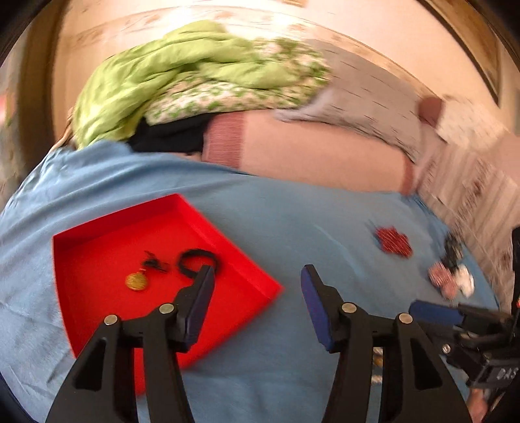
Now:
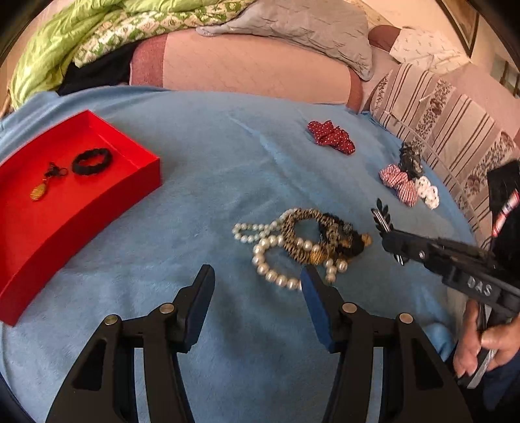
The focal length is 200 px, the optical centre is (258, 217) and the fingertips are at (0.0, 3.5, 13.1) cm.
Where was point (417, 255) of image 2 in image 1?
[441, 349]
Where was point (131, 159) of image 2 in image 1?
[242, 272]
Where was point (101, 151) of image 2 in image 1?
[207, 254]
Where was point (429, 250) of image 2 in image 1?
[455, 342]
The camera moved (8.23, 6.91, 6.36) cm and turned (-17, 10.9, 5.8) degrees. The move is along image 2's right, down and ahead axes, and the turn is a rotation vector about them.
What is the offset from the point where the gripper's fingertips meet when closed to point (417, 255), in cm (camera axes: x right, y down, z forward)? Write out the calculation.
Same point in image 1: (441, 349)
Lens distortion: too large to triangulate
Estimated depth ≈ 11.9 cm
Right of the camera ≈ 12.6 cm
Down from the camera ≈ 3.0 cm
From the fingertips = (right, down, depth) − fingertips = (12.6, 3.0, 11.9) − (0.0, 3.5, 13.1) = (12.6, -0.5, -1.2) cm
Between the fingers? no
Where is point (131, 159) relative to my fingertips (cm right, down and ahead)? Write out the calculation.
Same point in image 1: (242, 272)
Lens distortion: too large to triangulate
Estimated depth ≈ 19.8 cm
Right of the camera ≈ -15.3 cm
Down from the camera ≈ -6.9 cm
From the fingertips = (right, down, depth) − fingertips = (-15.3, -6.9, 19.8) − (0.0, 3.5, 13.1) = (-15.3, -10.4, 6.7) cm
Between the fingers? no
